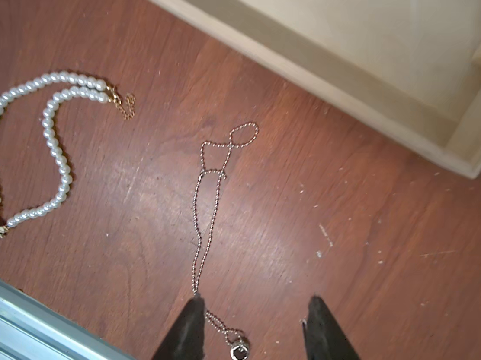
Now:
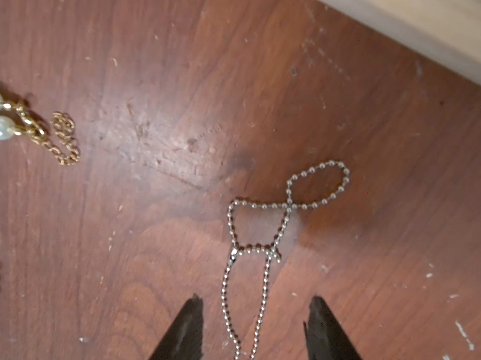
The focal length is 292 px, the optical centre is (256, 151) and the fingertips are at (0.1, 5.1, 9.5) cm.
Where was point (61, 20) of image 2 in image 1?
[140, 55]
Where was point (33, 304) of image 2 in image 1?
[86, 206]
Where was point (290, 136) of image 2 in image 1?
[232, 110]
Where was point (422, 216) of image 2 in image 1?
[294, 155]
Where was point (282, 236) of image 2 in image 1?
[227, 164]
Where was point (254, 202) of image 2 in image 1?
[214, 143]
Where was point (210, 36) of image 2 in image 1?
[200, 65]
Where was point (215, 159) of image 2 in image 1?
[197, 120]
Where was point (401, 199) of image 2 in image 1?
[283, 145]
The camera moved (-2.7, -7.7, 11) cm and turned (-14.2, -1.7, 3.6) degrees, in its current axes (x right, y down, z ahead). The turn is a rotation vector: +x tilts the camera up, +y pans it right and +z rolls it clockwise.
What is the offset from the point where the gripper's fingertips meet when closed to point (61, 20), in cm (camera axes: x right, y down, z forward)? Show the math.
Same point in image 1: (140, 55)
Lens distortion: small
Without the rotation = (140, 55) rotated by (14.2, 1.7, -3.6) degrees = (128, -24)
Disparity in x = 128 - 61 = 67 px
Pixels from centre = 128 - 256 = -128 px
Depth = (focal length * move right - pixels from centre * move ahead) / disparity = (292 * (-2.7) - (-128) * 11) / 67 = (-788.4 - (-1408)) / 67 = 619.6 / 67 = 9.2 cm
Right of the camera ~ -6.1 cm
Down from the camera ~ -3.9 cm
From the fingertips = (right, down, depth) - fingertips = (-6.1, -3.9, 9.2) - (0.1, 5.1, 9.5) = (-6.2, -9.0, -0.3) cm
Would closing now pinch that exact spot? no
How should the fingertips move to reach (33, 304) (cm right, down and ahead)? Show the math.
Same point in image 1: (86, 206)
Lens distortion: small
Without the rotation = (86, 206) rotated by (14.2, 1.7, -3.6) degrees = (102, 143)
Disparity in y = 143 - 304 = -161 px
Pixels from centre = 143 - 151 = -8 px
Depth = (focal length * move down - pixels from centre * move ahead) / disparity = (292 * (-7.7) - (-8) * 11) / (-161) = (-2248.4 - (-88)) / (-161) = -2160.4 / (-161) = 13.4 cm
Right of the camera ~ -10.2 cm
Down from the camera ~ 6.6 cm
From the fingertips = (right, down, depth) - fingertips = (-10.2, 6.6, 13.4) - (0.1, 5.1, 9.5) = (-10.3, 1.5, 3.9) cm
Would closing now pinch that exact spot? no
